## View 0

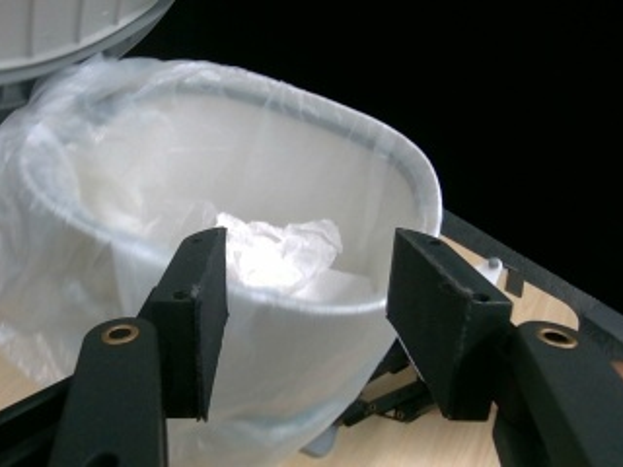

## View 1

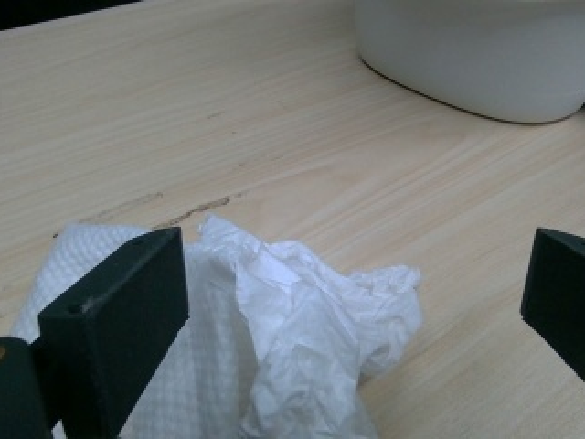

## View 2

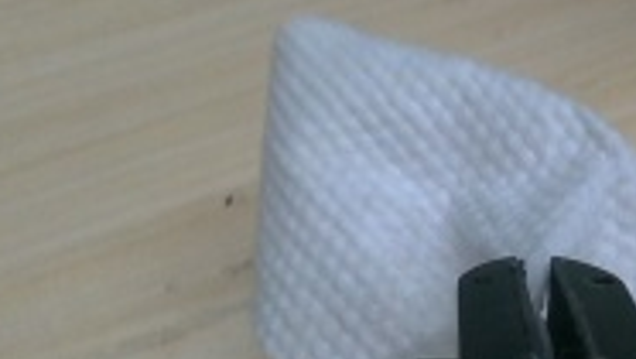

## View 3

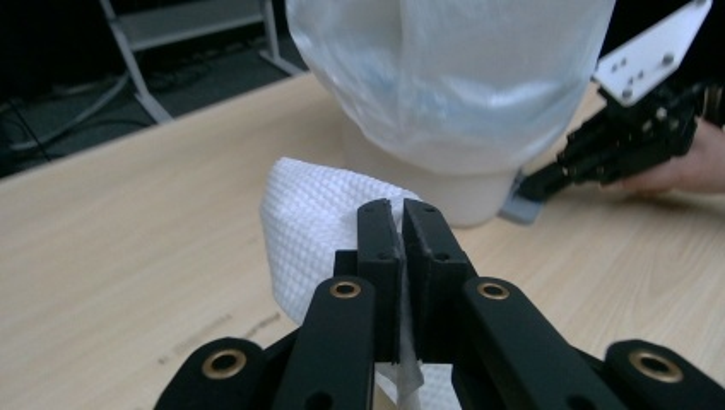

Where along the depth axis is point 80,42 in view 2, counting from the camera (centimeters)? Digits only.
28.0

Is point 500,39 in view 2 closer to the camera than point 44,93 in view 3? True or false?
True

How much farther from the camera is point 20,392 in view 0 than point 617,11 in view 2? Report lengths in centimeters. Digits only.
5.8

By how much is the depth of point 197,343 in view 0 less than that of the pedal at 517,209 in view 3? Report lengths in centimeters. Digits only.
29.1

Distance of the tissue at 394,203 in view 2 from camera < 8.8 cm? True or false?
False

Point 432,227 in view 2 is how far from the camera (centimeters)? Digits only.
14.8

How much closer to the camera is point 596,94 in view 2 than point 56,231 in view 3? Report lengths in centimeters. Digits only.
11.3

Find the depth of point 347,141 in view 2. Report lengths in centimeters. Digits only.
15.9

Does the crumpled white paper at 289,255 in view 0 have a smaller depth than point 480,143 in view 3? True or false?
False

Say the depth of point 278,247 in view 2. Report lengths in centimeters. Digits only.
15.3

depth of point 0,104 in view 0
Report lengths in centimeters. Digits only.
18.4

